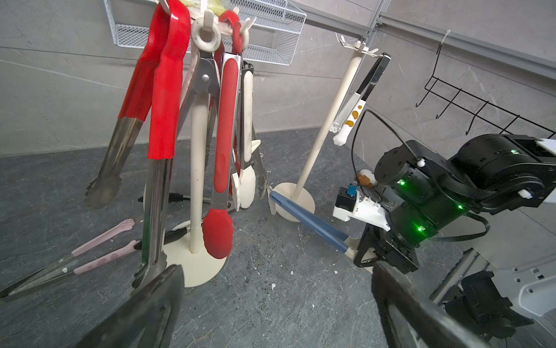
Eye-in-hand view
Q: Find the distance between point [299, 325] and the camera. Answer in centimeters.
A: Around 37.1cm.
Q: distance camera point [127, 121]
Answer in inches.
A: Approximately 8.0in.
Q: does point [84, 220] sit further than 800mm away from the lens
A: No.
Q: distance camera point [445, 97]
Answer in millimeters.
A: 644mm or so.
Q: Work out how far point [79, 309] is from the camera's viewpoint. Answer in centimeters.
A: Approximately 31.0cm.
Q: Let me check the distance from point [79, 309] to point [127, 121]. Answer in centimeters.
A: Best guess: 32.3cm.
